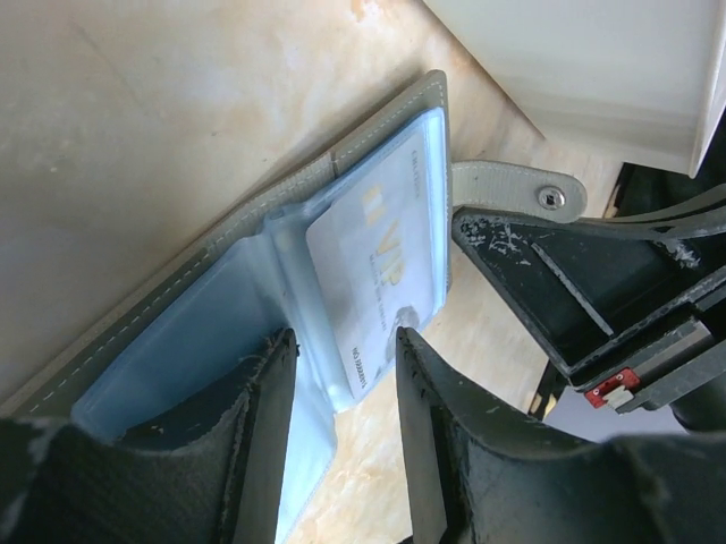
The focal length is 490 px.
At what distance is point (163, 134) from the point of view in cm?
9.7

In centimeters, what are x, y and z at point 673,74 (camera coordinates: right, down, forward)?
(9.0, -5.7, 14.5)

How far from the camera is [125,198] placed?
0.311 ft

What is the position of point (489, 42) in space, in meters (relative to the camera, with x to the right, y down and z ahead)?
(0.042, -0.076, 0.162)

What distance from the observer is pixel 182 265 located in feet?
0.36

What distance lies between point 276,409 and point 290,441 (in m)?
0.05

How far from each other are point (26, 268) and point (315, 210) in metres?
0.07

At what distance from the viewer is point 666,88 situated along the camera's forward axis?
157mm

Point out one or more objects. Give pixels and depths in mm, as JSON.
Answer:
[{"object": "pale credit card", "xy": [380, 261], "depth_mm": 161}]

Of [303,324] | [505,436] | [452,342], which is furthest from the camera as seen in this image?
[452,342]

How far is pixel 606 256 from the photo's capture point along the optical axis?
199 millimetres

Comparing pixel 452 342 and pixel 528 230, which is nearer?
pixel 528 230

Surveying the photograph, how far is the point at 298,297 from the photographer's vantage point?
0.455ft

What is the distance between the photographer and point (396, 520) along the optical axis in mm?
323

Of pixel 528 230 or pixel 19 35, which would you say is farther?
pixel 528 230

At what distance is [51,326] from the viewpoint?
91 millimetres

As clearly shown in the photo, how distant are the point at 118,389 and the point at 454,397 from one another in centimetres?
6.7

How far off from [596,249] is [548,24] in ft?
0.32
